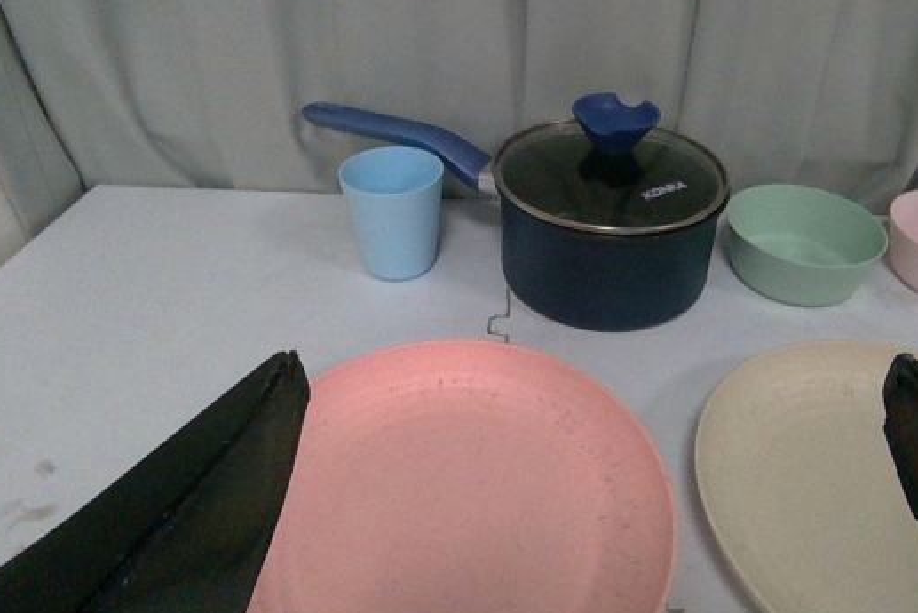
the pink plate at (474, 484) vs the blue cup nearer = pink plate
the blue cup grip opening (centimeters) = 6.4
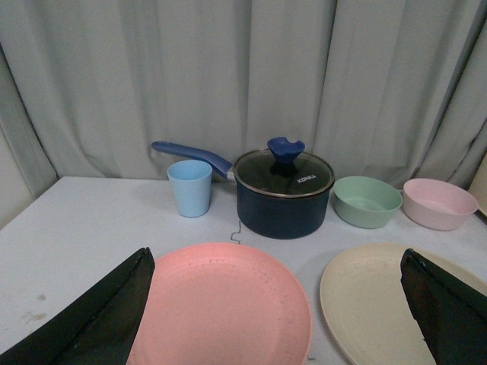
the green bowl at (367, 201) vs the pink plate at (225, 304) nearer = pink plate
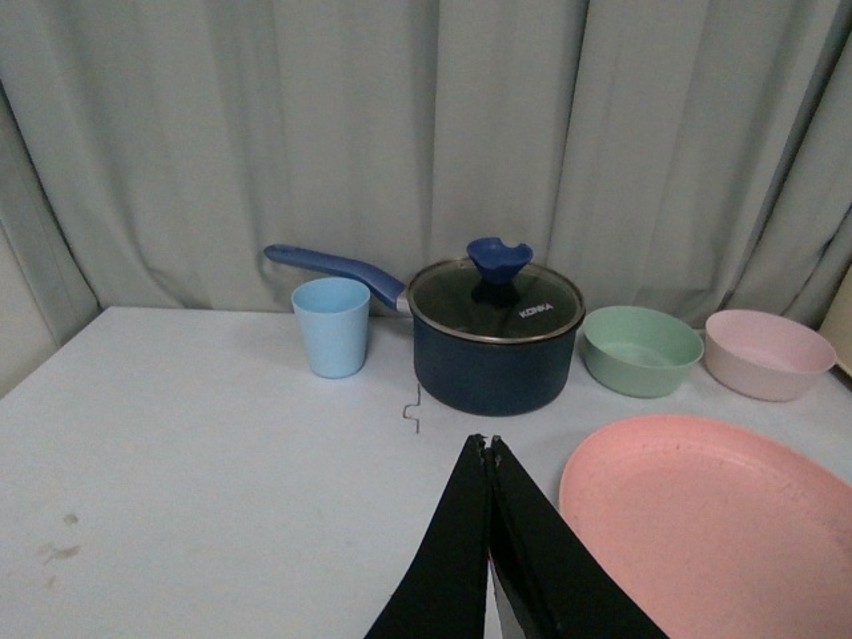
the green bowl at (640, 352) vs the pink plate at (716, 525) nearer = pink plate
